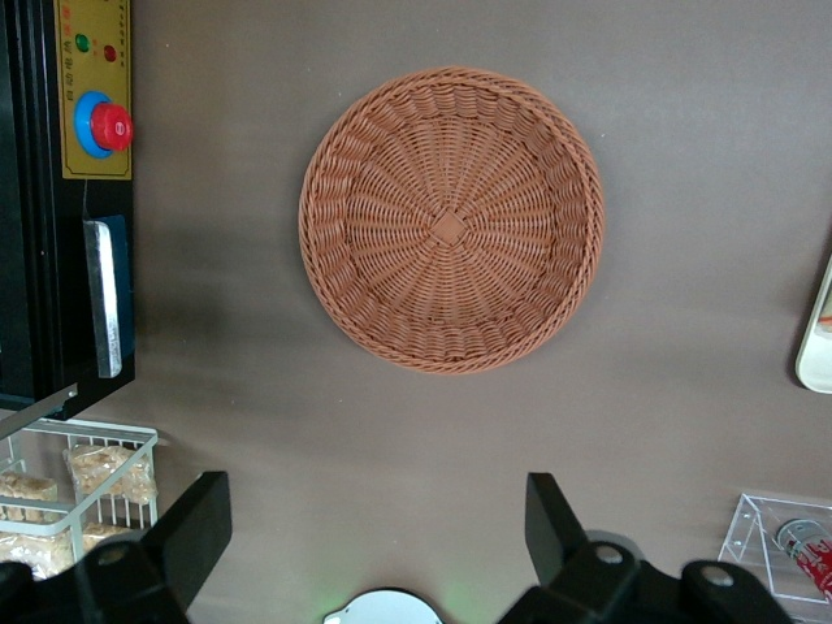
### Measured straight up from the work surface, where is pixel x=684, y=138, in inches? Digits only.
0.0

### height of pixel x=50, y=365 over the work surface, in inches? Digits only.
5.9

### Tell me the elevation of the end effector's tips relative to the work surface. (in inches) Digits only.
15.9

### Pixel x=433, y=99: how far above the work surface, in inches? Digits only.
1.3

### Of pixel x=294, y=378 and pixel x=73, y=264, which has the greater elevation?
pixel x=73, y=264

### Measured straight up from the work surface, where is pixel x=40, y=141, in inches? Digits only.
5.3

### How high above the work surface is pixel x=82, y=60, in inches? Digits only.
3.3

